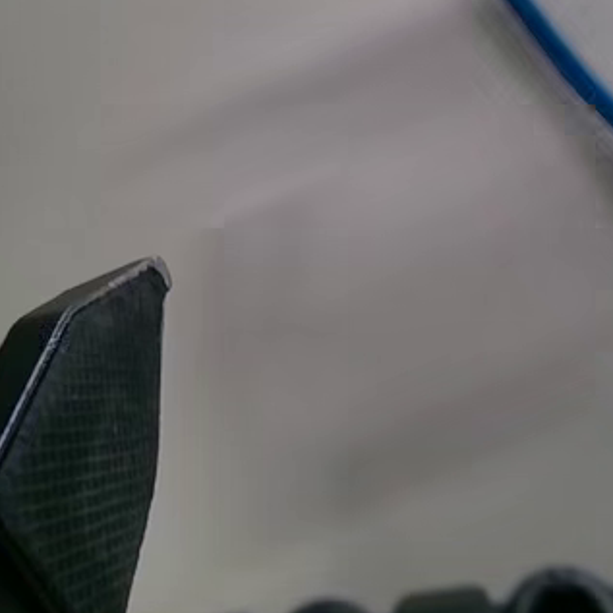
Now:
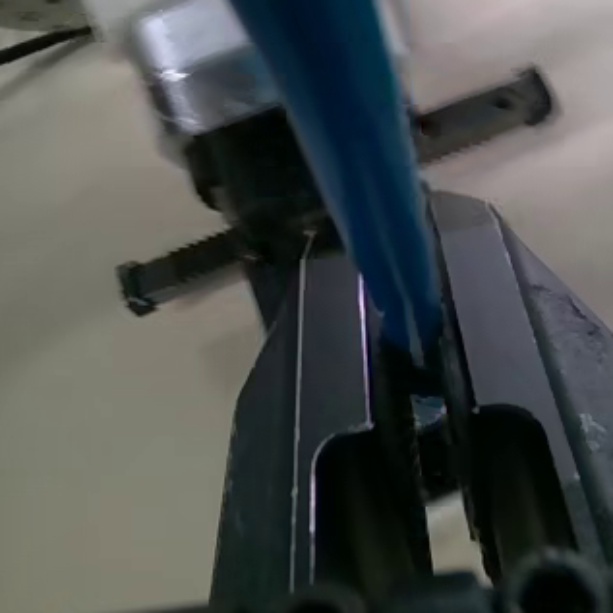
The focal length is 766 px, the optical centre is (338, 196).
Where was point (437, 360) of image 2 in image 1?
on the gripper
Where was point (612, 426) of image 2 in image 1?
on the gripper
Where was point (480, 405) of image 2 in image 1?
on the gripper
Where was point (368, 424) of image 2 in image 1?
on the gripper
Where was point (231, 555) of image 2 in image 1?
on the gripper
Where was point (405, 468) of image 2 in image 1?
on the gripper
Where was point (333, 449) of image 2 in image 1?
on the gripper
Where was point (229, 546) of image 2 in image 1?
on the gripper
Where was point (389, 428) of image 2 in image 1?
on the gripper
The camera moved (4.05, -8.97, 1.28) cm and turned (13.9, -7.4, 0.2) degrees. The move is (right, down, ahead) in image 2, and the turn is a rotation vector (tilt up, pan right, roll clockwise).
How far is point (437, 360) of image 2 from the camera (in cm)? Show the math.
Match in image 1: it moves with the camera, so can't triangulate
Estimated depth ≈ 7.2 cm
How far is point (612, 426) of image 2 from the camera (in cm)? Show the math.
Match in image 1: it moves with the camera, so can't triangulate
Estimated depth ≈ 6.2 cm
